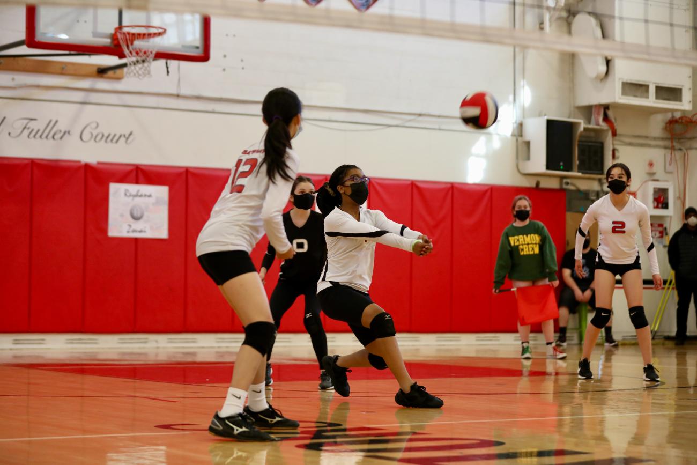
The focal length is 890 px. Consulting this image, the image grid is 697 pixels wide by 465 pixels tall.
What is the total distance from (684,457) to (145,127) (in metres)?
11.1

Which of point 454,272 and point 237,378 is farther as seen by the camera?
point 454,272

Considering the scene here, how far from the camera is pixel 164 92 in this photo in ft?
45.2

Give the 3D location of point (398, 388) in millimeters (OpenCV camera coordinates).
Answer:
(405, 1275, 7305)

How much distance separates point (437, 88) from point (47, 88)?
6.60 m

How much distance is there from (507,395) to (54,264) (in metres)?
8.34

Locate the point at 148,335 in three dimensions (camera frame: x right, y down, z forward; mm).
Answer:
(-3029, 1561, 13562)

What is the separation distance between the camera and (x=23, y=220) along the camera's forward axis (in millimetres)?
12867

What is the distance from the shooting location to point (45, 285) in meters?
12.9

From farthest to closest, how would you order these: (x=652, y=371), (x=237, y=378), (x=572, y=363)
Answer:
1. (x=572, y=363)
2. (x=652, y=371)
3. (x=237, y=378)

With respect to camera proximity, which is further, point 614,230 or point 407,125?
point 407,125

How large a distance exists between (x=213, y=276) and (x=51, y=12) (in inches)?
307

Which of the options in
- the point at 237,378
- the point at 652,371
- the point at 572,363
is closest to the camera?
the point at 237,378

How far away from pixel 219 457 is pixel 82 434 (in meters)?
1.00

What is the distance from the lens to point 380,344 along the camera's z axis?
18.9 ft

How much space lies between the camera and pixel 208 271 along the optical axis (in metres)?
4.53

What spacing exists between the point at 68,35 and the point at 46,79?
2229 millimetres

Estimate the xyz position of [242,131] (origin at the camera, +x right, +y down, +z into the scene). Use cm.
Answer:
(-170, -161, 1431)

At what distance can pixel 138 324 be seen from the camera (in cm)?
1345

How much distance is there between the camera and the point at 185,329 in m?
13.7

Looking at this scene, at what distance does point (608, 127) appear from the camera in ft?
56.3

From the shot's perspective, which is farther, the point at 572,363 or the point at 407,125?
the point at 407,125

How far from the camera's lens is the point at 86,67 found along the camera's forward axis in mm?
13172
